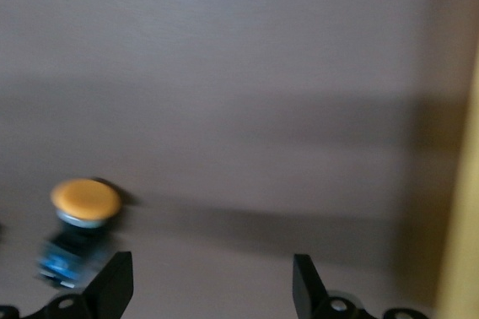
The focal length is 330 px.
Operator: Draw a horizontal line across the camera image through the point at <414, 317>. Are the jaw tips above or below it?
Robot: above
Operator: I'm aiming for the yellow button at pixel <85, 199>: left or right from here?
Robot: left
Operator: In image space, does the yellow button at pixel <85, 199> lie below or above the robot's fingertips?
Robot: above
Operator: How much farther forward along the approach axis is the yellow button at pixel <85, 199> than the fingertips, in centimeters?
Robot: approx. 6.0 centimeters
